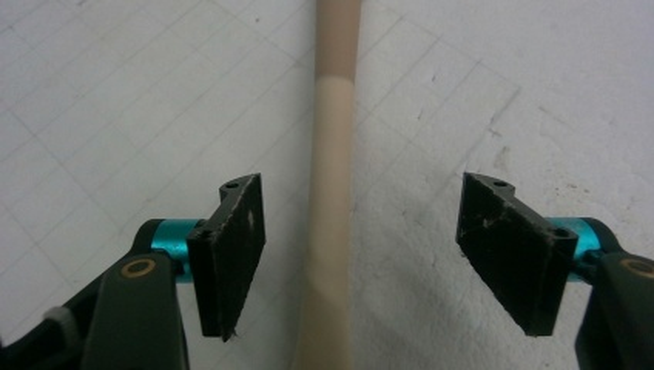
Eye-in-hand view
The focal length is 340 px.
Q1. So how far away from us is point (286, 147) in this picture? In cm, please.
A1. ~12.9 cm

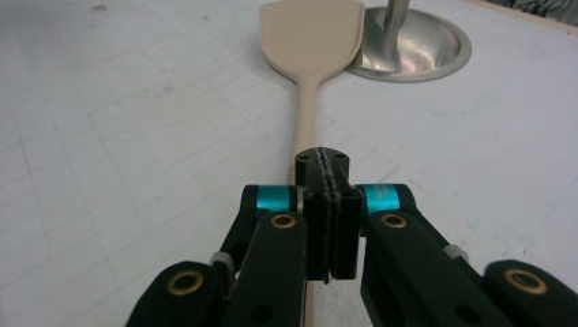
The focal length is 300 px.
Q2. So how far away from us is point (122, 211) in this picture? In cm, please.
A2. ~17.5 cm

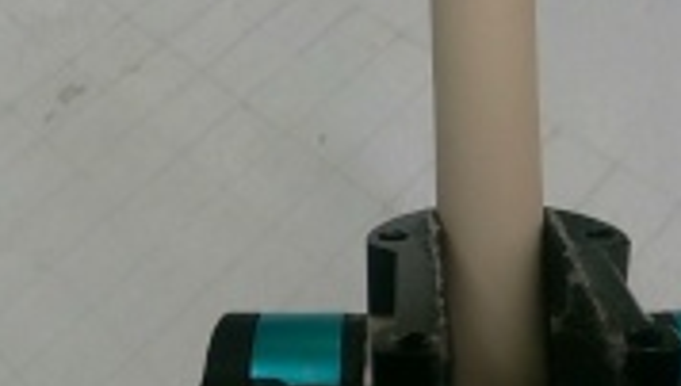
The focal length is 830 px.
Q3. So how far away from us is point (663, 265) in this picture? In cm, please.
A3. ~19.5 cm

